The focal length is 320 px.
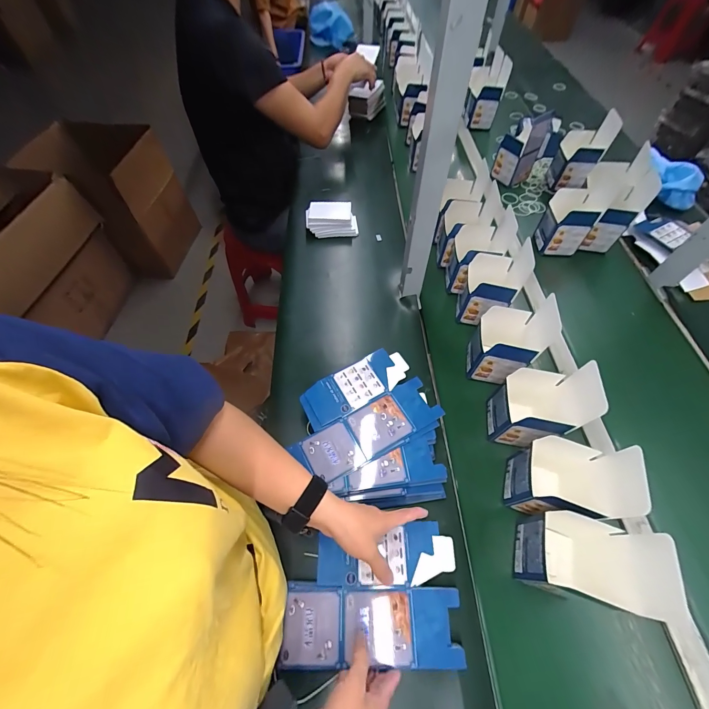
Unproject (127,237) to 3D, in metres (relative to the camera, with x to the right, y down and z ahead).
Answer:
(-1.038, -0.536, 1.500)

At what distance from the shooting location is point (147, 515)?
0.194 meters

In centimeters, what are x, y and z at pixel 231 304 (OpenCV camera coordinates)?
(-60.1, -24.6, 160.6)

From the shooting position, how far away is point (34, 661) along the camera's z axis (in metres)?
0.142

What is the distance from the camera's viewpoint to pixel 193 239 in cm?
168.9

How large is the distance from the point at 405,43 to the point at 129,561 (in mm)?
1494

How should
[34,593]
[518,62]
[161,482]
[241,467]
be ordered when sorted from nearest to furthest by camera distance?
[34,593] < [161,482] < [241,467] < [518,62]

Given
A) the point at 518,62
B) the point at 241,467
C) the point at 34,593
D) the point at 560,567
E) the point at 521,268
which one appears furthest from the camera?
the point at 518,62

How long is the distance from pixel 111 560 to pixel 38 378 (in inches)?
4.21

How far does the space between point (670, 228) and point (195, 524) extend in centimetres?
106.0

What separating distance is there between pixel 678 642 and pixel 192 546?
2.044ft

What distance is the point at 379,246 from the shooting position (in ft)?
2.644

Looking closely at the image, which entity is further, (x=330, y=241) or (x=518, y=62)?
(x=518, y=62)

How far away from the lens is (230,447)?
0.360 m

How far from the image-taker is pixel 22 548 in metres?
0.153

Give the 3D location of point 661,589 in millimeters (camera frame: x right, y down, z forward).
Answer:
(317, 242, 330)

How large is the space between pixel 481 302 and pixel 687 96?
78.63 inches

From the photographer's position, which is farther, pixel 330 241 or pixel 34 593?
pixel 330 241

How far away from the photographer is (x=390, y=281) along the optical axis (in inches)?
29.35

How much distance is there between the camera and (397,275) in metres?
0.745

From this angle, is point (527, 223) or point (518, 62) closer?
point (527, 223)

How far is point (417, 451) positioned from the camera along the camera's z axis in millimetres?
493

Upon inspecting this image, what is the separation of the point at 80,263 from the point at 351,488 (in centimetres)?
164.7
